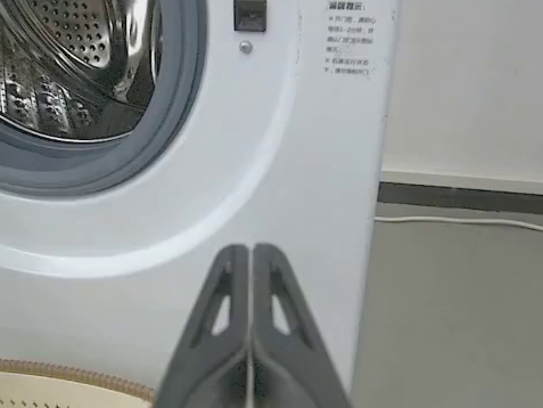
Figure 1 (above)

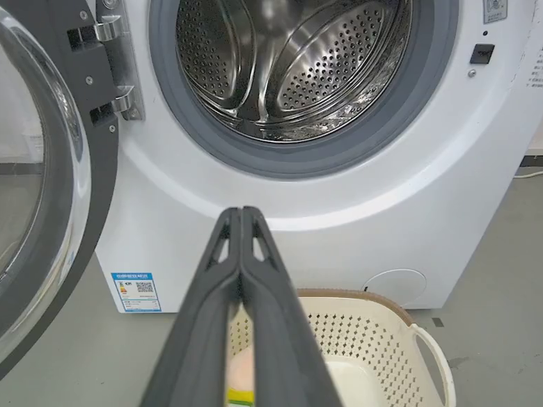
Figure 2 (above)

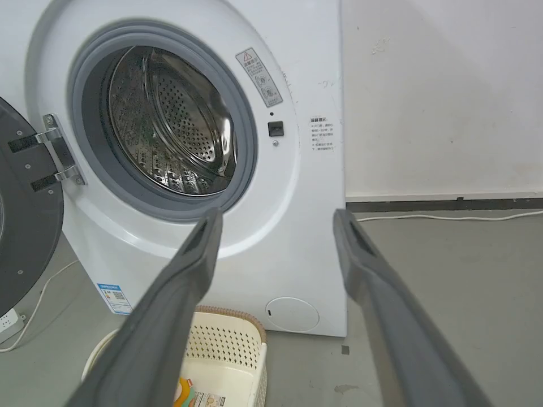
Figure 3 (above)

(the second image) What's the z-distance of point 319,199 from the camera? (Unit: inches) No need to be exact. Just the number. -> 20
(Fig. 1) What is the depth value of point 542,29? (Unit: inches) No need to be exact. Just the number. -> 33
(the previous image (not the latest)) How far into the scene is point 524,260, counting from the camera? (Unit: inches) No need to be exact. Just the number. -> 32
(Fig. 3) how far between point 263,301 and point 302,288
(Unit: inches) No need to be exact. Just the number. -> 4
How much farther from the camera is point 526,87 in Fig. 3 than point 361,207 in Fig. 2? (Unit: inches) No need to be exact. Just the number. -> 9
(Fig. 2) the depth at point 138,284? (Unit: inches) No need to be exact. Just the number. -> 22
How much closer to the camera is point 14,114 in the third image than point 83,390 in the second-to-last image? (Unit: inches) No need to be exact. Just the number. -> 4
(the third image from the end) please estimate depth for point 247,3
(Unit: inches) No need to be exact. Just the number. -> 15
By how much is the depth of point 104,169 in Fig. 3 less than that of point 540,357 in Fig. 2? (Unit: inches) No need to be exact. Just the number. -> 4
